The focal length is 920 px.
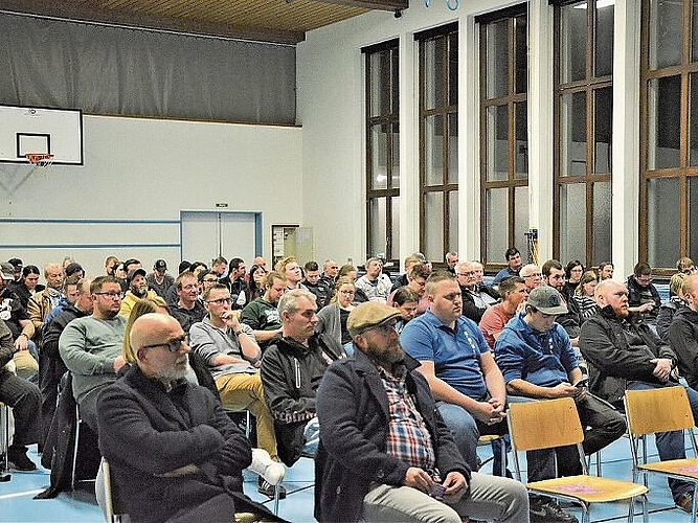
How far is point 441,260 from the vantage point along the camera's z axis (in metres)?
15.2

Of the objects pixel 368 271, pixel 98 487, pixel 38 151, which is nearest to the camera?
pixel 98 487

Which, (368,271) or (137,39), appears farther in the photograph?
(137,39)

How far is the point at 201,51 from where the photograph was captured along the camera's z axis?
54.8ft

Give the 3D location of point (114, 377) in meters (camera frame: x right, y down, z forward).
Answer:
(-1.29, 0.63, 5.06)

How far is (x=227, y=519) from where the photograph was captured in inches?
127

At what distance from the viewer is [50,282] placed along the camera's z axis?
35.2 feet

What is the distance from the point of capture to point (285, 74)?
1763 centimetres

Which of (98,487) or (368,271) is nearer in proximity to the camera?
(98,487)

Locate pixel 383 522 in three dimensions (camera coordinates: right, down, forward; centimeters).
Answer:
(13, 98, 346)

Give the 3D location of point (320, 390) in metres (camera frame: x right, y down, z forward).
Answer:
(-0.11, 0.51, 3.64)

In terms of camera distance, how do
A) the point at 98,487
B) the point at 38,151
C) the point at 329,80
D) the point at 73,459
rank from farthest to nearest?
the point at 329,80 > the point at 38,151 > the point at 73,459 > the point at 98,487

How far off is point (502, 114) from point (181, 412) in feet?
37.2

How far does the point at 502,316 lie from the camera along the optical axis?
6561 millimetres

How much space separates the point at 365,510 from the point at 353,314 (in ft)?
2.68

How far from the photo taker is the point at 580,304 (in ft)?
29.9

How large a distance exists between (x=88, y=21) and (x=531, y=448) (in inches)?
534

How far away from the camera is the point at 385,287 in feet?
37.4

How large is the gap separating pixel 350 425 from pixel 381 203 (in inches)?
507

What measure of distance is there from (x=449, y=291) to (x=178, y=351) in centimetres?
188

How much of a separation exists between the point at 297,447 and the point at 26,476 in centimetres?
199

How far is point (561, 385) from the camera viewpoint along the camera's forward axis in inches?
196

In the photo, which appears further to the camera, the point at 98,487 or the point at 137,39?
the point at 137,39
